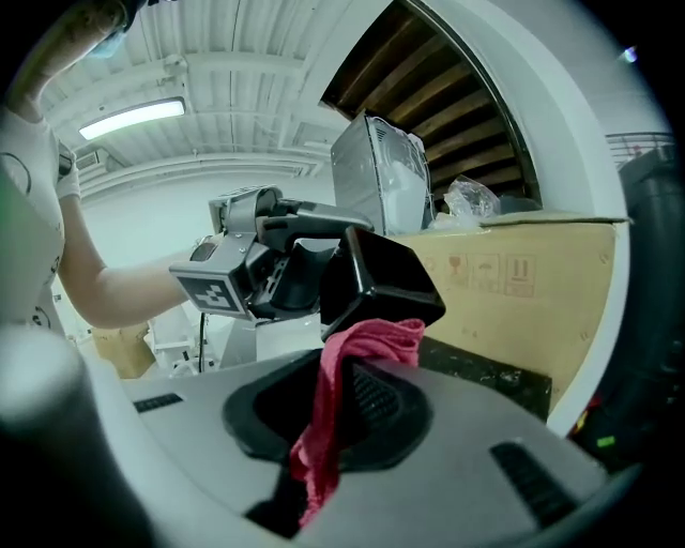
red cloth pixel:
<368, 340>
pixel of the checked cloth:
Not in the image
